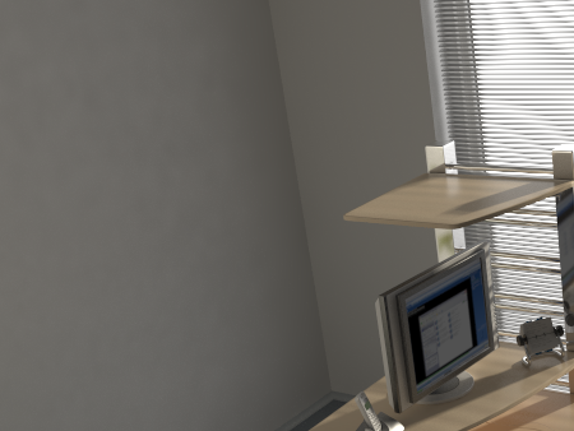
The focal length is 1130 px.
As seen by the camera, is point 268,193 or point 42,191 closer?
point 42,191

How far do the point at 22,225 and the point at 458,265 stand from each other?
167cm

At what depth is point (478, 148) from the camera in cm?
484

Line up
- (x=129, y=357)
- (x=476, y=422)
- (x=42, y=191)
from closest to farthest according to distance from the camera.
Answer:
(x=476, y=422), (x=42, y=191), (x=129, y=357)

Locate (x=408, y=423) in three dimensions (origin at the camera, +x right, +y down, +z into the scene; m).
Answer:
(0.36, 0.62, 3.32)

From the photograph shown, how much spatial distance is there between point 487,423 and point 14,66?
207cm

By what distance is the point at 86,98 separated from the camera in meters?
4.39

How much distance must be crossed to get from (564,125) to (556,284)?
0.70 metres

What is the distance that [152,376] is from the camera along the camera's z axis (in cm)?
471

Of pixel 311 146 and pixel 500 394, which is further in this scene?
pixel 311 146

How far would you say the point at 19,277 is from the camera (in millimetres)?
4194

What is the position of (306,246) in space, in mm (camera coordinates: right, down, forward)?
(96, 150, 5427)

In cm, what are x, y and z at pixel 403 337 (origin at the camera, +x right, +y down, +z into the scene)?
(34, 35, 325)

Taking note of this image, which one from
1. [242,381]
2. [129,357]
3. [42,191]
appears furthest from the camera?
[242,381]

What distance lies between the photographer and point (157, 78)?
4648mm

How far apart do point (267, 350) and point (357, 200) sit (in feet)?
2.66

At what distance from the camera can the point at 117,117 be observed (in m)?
4.50

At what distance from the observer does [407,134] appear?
4855mm

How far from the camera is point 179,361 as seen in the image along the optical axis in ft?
15.8

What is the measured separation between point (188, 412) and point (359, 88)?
62.2 inches

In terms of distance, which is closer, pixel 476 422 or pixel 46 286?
pixel 476 422

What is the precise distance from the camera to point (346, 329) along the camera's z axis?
214 inches

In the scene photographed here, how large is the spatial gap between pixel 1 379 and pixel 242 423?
1343 mm
